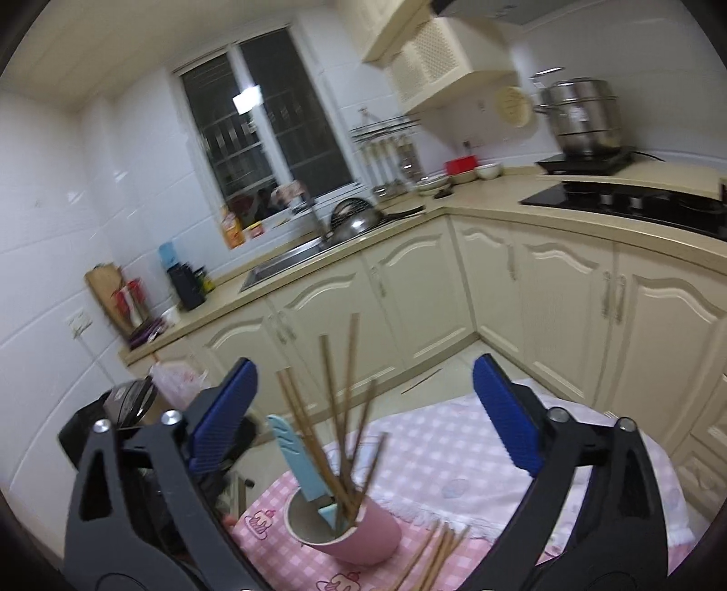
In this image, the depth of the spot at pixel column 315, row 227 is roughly 1.7 m.
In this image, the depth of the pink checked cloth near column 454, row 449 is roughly 0.3 m.
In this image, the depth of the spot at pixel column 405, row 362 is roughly 1.4 m.
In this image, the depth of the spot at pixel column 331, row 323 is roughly 1.2 m.
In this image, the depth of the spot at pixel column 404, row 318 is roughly 1.3 m.
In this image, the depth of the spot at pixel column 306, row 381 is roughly 1.3 m.
